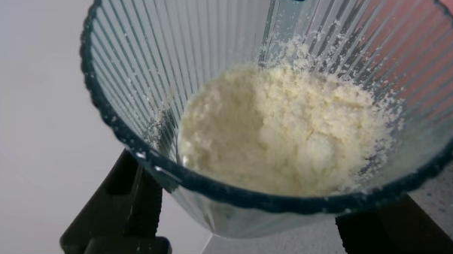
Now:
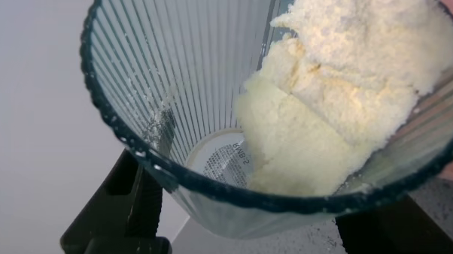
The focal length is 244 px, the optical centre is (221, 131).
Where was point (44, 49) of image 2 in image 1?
[61, 79]
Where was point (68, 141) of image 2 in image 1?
[96, 164]
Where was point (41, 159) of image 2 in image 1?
[72, 186]
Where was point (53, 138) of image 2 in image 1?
[80, 164]
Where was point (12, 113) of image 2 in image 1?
[39, 145]
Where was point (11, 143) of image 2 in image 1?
[43, 174]
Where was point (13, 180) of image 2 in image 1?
[49, 209]
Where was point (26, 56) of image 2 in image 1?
[45, 88]
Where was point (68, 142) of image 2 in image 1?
[95, 165]
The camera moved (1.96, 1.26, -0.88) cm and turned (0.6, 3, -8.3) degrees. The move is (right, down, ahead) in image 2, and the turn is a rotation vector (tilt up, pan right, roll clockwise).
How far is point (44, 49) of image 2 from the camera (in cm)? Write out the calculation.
In image 1: (61, 79)
Lens distortion: small
Without the rotation = (61, 79) rotated by (-0.6, -3, 8.3) degrees = (52, 56)
Disparity in x = 52 - 44 = 8 px, too small to triangulate
Estimated depth: about 39.4 cm
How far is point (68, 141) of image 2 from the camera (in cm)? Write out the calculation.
In image 1: (96, 164)
Lens distortion: small
Without the rotation = (96, 164) rotated by (-0.6, -3, 8.3) degrees = (76, 148)
Disparity in x = 76 - 68 = 8 px, too small to triangulate
Estimated depth: about 47.4 cm
